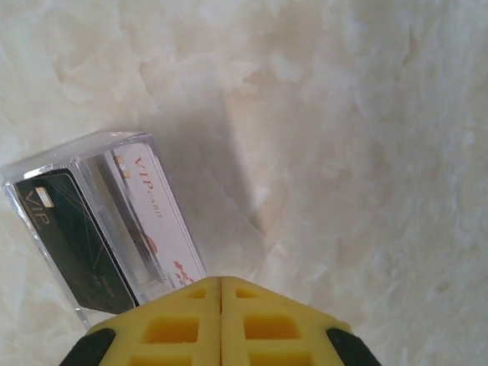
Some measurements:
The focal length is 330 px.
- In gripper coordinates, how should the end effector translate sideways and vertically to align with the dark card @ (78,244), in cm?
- 7.3 cm to the left; 3.6 cm down.
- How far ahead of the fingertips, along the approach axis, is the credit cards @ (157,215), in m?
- About 0.063 m.
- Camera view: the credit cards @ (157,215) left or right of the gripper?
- Left.
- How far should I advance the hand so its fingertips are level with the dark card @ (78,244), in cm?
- About 6.5 cm.
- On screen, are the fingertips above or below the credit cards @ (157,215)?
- Below.
